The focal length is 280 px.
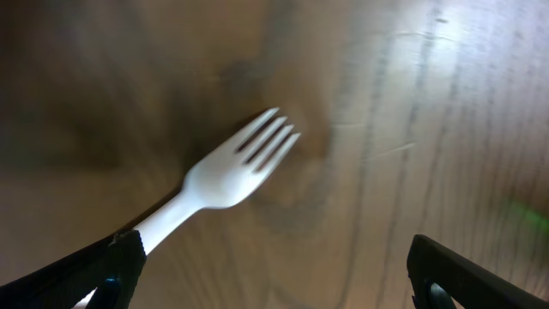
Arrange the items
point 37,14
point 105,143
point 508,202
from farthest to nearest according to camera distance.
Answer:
point 508,202 > point 105,143 > point 37,14

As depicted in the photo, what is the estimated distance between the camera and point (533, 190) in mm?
146

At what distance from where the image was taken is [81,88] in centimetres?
10.7

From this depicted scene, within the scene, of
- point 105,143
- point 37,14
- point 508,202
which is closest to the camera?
point 37,14

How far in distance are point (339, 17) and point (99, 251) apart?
0.109 m

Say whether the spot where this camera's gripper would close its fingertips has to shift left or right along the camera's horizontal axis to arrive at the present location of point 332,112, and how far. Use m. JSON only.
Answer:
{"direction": "right", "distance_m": 0.026}

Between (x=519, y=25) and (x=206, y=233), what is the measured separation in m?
0.163

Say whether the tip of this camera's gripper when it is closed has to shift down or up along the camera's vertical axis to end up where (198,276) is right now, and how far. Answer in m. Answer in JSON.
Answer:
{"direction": "down", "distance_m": 0.037}

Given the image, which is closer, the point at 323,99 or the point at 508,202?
the point at 323,99

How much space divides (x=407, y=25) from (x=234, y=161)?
8.6cm

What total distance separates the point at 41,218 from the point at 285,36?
0.470 feet

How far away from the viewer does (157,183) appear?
12.9 cm

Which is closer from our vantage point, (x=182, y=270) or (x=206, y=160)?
(x=206, y=160)

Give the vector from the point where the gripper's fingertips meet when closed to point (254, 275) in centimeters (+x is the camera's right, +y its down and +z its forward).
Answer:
(-1.0, 3.7, 6.8)

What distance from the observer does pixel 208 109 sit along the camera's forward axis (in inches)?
4.48

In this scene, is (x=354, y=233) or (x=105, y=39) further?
(x=354, y=233)

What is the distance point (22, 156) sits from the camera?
4.68 inches

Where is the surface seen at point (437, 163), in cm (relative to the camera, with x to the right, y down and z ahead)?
(8.0, 0.5, 13.4)

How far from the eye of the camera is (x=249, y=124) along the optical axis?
117mm

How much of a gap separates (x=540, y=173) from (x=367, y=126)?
9.9cm

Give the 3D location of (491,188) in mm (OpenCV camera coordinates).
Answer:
(114, 18, 143)

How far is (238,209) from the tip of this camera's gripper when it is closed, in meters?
0.048

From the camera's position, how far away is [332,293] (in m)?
0.175

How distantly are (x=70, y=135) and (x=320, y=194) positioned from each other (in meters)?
0.114

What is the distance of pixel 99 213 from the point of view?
0.135m

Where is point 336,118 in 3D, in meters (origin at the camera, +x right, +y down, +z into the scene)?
(0.028, -0.015, 0.119)

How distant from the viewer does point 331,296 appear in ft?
0.580
